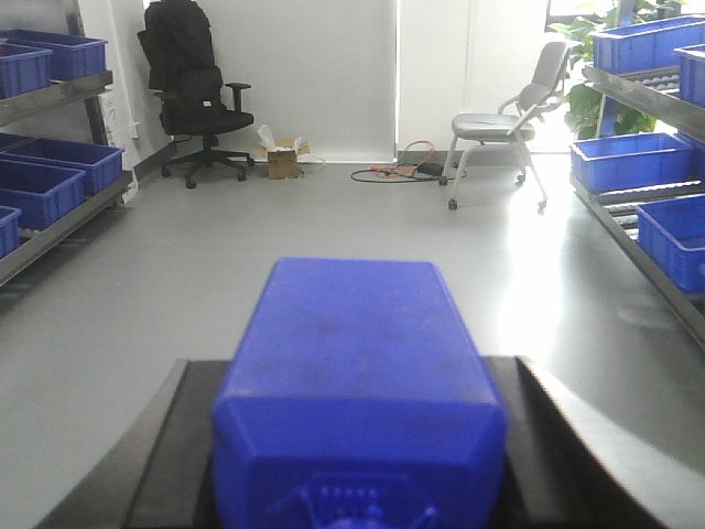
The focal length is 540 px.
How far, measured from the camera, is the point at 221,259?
8.160 ft

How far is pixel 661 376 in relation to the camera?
163.8 centimetres

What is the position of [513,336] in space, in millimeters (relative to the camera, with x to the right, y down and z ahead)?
(549, 312, 1849)

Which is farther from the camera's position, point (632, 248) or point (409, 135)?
point (409, 135)

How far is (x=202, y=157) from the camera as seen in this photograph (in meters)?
3.647

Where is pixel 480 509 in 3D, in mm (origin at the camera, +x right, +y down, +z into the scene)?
(17, 35, 72)

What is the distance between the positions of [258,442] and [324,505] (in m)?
0.011

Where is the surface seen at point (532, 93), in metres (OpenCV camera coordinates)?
(0.973, -0.816, 2.947)

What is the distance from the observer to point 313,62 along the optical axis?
3.620 m

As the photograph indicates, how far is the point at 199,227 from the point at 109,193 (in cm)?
47.7

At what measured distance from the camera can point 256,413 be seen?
0.073 metres

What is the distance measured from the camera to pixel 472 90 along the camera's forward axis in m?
3.512

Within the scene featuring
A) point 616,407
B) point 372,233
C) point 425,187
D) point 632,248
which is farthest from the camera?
point 425,187

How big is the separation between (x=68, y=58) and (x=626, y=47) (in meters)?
2.369

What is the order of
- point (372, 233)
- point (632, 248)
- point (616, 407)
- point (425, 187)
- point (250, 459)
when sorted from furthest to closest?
point (425, 187), point (372, 233), point (632, 248), point (616, 407), point (250, 459)

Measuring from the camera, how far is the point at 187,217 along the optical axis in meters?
2.978

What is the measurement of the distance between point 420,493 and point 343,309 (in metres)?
0.037

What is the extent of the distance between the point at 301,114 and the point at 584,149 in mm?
1873

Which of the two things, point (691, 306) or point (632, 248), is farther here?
point (632, 248)

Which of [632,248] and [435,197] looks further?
[435,197]

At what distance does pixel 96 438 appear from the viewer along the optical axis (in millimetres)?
1489

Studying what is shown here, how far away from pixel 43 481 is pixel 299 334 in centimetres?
158.8

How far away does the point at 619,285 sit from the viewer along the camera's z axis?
2136mm
